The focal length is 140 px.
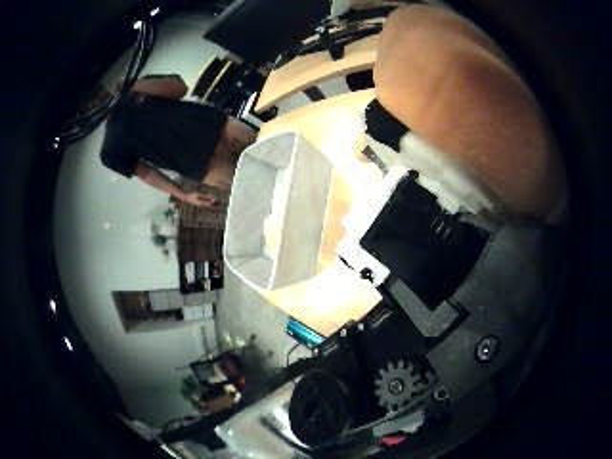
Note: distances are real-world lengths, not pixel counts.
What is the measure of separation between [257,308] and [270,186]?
6.035 feet

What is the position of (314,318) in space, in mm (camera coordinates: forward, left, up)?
(374, -25, -269)

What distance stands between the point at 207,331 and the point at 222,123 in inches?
157.04

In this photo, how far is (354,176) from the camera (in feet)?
1.11

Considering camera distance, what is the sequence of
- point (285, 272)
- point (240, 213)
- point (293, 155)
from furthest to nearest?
point (240, 213) > point (285, 272) > point (293, 155)

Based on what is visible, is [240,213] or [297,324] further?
[297,324]

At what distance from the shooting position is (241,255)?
0.43 m

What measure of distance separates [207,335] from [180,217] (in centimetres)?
287.1

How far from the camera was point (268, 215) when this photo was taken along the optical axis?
0.49m

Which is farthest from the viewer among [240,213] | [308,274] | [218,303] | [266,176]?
[218,303]

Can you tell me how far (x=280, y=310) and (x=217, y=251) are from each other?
1479 mm

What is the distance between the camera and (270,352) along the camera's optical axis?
1501 millimetres

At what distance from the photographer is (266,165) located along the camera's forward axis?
0.45 meters

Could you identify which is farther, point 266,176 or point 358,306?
point 266,176

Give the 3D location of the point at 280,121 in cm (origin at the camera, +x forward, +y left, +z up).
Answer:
(54.3, 11.4, 46.3)

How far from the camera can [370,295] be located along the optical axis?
29.4cm

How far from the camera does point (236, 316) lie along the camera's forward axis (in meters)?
2.07

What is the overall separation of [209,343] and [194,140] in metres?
4.20

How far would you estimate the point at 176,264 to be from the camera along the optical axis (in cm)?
163.3

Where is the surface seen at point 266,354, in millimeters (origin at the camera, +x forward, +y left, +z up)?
(1577, 562, -1852)

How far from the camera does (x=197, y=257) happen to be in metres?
1.90

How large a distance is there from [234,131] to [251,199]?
461 mm

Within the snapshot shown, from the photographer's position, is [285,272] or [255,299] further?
[255,299]
